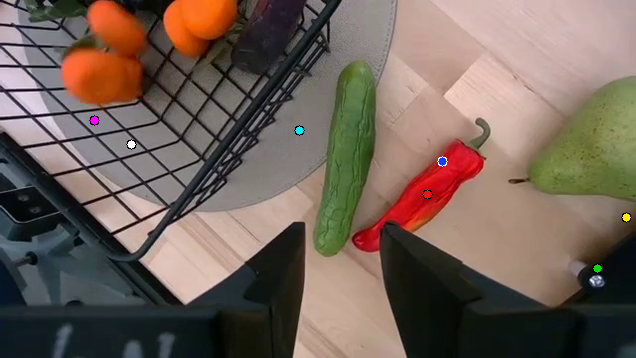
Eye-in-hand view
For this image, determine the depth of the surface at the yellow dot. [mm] 249
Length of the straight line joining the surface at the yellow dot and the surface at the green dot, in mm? 55
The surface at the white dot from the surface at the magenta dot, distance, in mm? 50
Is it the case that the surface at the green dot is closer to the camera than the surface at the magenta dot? yes
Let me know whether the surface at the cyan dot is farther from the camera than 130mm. yes
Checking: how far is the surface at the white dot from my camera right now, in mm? 335
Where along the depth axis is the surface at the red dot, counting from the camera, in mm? 245
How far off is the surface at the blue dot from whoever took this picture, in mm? 243
